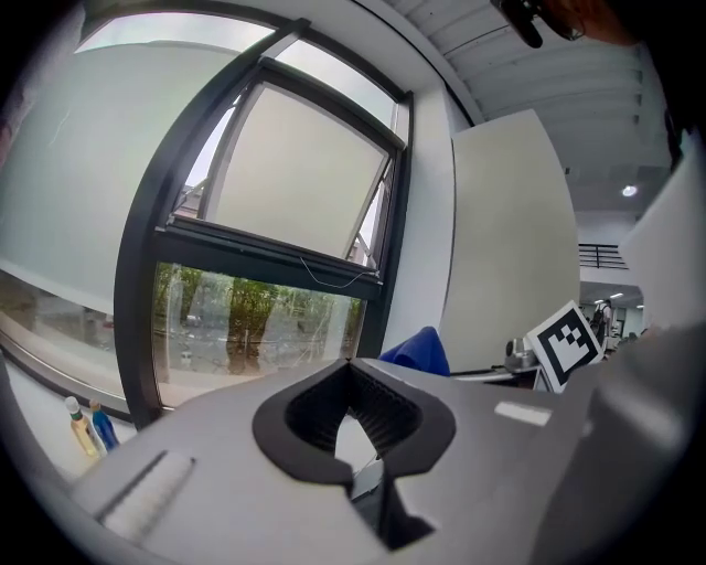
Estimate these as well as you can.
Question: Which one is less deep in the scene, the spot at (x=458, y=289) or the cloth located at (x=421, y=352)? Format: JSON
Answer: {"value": "cloth located at (x=421, y=352)"}

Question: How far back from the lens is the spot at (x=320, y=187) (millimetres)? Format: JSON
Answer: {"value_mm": 654}

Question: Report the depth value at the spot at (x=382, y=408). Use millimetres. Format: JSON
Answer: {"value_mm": 73}

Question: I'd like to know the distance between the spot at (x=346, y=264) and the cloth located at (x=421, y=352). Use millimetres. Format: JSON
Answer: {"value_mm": 516}

